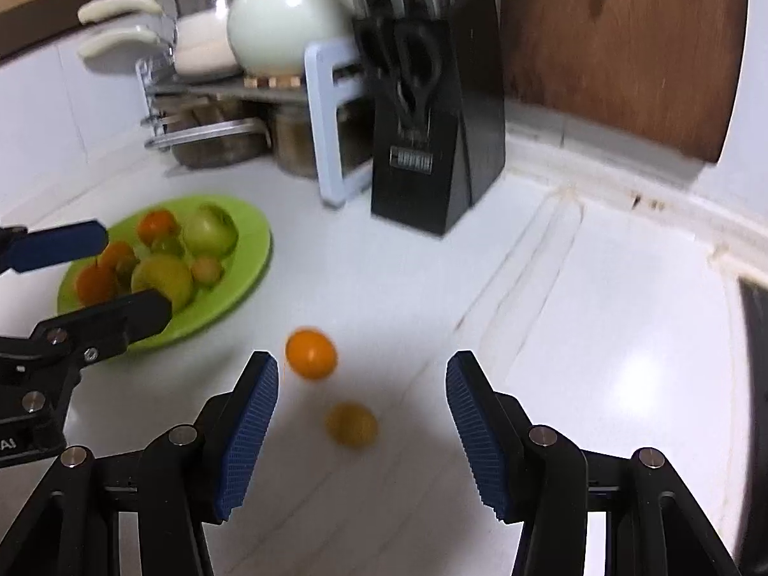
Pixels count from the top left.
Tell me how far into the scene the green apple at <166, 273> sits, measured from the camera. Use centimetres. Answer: 26.7 cm.
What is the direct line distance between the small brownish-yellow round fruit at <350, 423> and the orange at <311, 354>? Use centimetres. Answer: Around 5.1 cm, point to point.
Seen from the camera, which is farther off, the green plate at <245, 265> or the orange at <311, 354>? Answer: The green plate is more distant.
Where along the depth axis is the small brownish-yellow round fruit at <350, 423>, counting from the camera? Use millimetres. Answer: Roughly 197 mm from the viewpoint.
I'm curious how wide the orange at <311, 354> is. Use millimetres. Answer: It's about 34 mm across.
